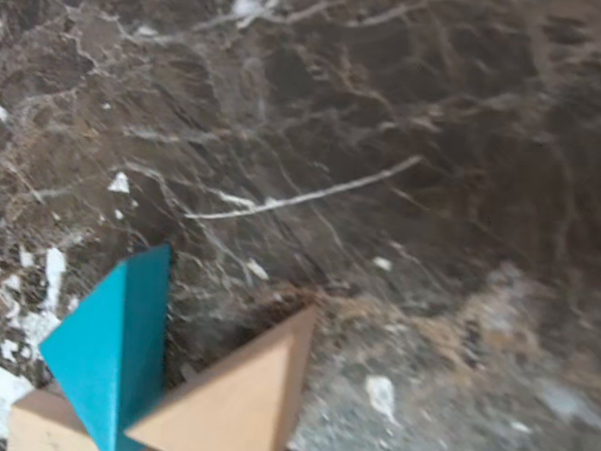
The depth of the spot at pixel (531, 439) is 162 millimetres.
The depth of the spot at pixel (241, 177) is 169 millimetres.
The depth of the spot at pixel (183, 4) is 166 millimetres.
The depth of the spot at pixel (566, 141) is 152 millimetres.
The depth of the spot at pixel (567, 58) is 150 millimetres.
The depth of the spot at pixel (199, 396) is 148 millimetres.
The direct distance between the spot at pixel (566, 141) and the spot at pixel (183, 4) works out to 103 millimetres.
